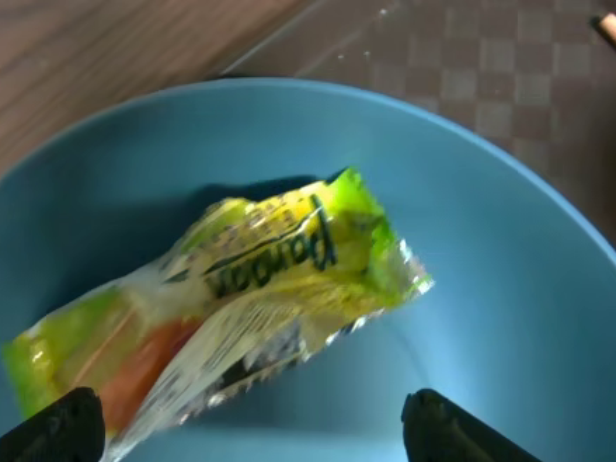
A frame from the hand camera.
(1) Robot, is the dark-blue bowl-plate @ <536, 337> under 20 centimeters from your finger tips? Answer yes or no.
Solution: Yes
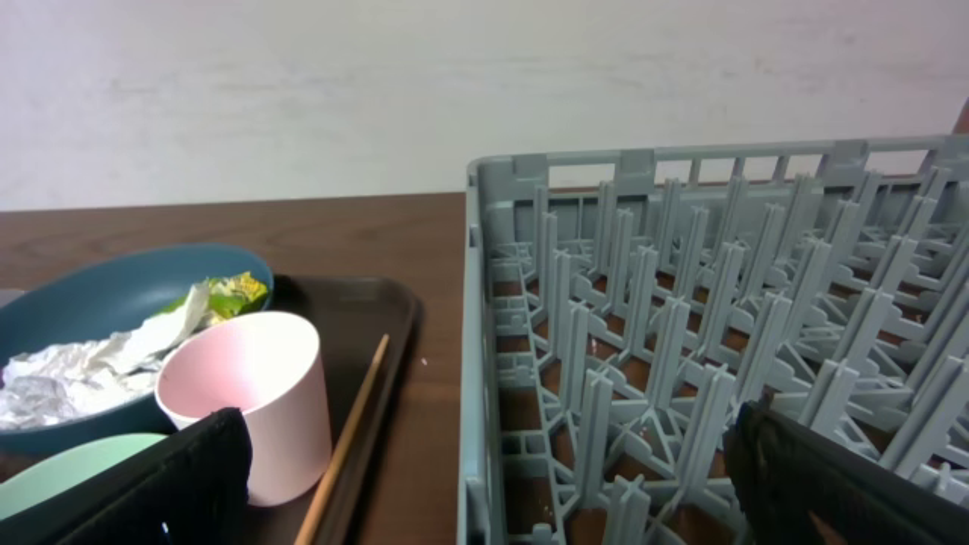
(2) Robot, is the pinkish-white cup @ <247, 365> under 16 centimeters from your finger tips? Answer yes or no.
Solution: No
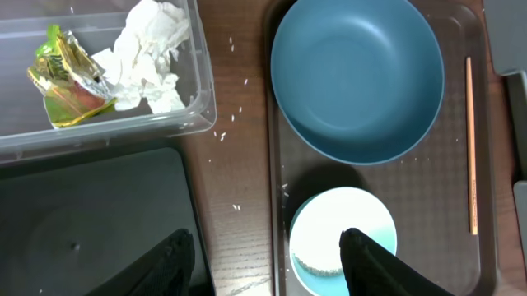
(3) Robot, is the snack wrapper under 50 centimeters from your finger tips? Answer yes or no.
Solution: Yes
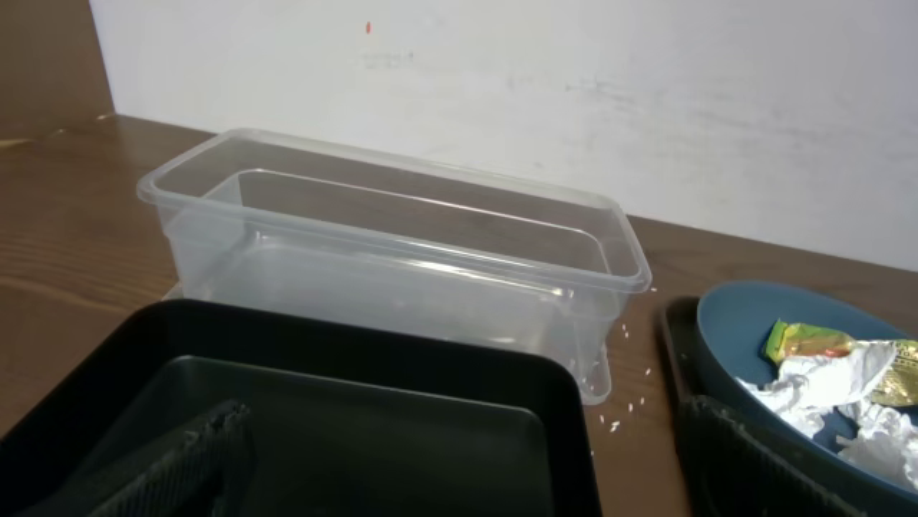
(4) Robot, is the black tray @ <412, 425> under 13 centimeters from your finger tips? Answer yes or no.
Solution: No
